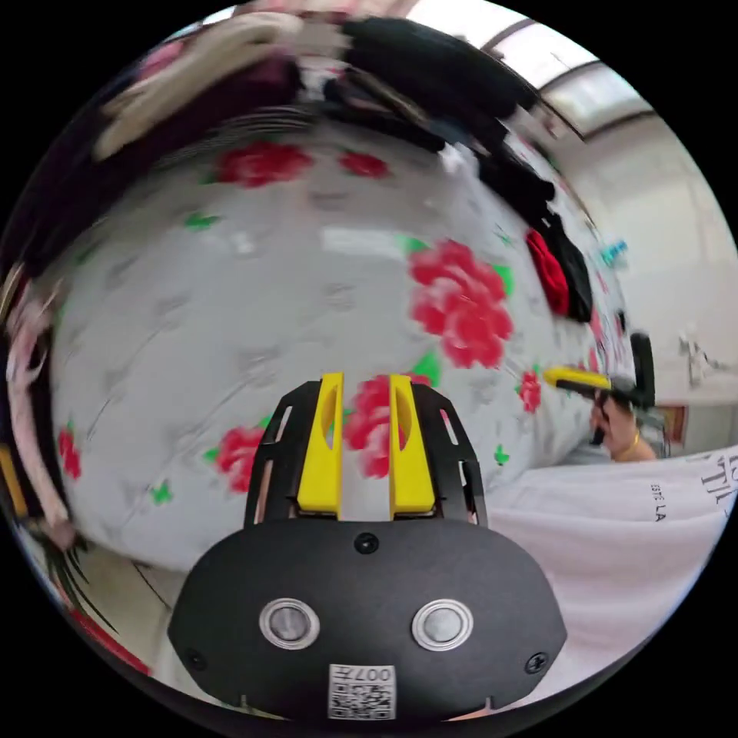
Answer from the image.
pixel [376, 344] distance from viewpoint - 9 inches
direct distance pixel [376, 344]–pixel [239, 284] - 6 inches
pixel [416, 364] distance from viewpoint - 9 inches
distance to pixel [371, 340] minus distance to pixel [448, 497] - 6 inches
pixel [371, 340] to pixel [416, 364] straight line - 2 inches
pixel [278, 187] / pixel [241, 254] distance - 4 inches
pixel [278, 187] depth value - 8 inches
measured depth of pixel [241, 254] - 7 inches
